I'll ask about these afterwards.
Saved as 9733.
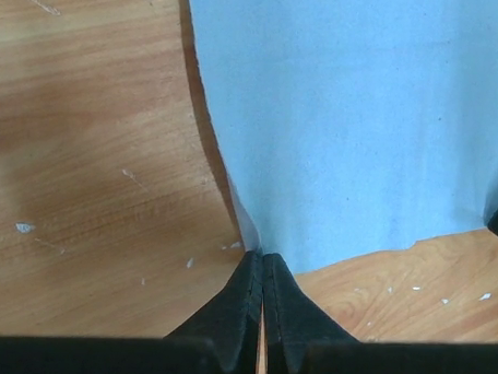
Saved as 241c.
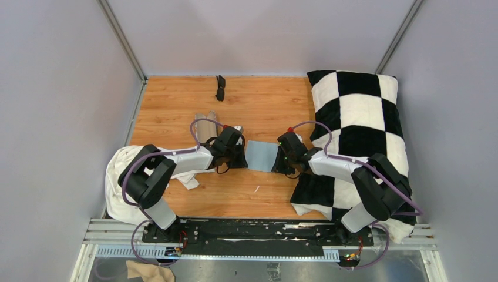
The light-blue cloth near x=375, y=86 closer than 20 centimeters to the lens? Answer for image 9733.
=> Yes
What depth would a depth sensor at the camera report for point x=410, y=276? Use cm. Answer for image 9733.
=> 18.7
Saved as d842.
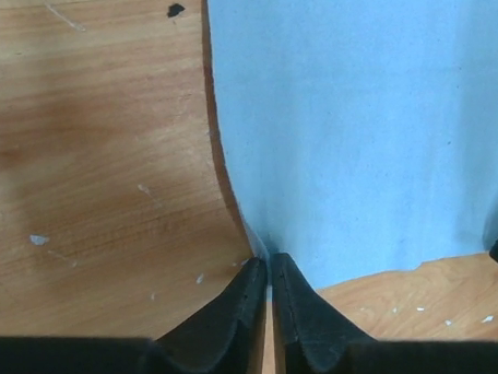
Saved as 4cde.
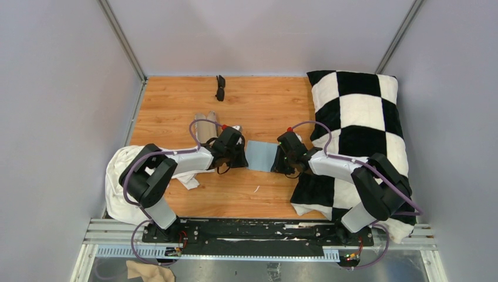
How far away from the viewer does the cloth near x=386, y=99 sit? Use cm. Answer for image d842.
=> 15.2
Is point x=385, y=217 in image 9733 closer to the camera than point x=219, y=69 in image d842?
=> No
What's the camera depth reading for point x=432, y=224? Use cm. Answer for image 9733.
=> 18.2
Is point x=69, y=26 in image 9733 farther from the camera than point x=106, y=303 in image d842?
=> No
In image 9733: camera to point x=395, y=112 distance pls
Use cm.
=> 15.7
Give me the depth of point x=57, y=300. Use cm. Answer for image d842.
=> 13.0
